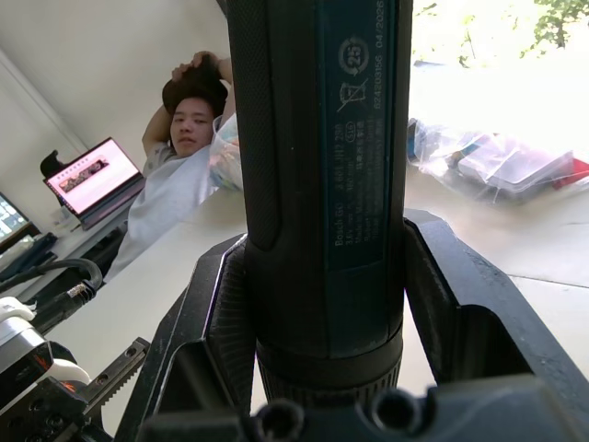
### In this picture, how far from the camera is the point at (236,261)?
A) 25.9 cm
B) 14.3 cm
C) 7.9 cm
C

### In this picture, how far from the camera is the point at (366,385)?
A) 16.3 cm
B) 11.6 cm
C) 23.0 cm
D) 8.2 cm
D

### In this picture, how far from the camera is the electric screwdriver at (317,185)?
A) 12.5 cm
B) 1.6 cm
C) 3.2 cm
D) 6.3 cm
D

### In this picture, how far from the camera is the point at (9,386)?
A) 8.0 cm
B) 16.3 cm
B

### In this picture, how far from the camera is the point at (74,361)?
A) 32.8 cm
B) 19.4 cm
B

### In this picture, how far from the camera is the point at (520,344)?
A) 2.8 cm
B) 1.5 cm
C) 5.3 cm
C

